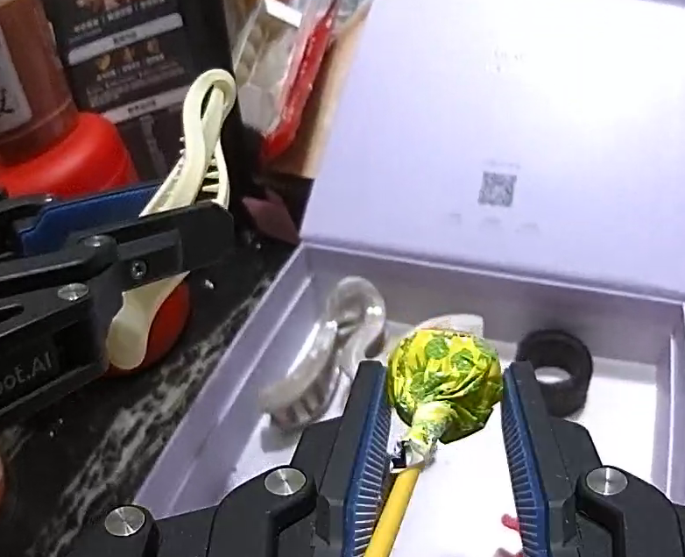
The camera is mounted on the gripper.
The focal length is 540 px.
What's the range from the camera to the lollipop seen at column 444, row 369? The lollipop seen at column 444, row 369 has a depth from the camera of 4.3in.
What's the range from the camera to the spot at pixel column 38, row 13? The spot at pixel column 38, row 13 has a depth from the camera of 9.2in.
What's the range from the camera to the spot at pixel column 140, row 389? The spot at pixel column 140, row 389 has a depth from the camera of 13.3in.
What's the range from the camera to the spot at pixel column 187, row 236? The spot at pixel column 187, row 236 has a depth from the camera of 5.9in.
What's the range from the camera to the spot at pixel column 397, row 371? The spot at pixel column 397, row 371 has a depth from the camera of 4.6in.
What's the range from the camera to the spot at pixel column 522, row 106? The spot at pixel column 522, row 106 has a depth from the camera of 11.1in.
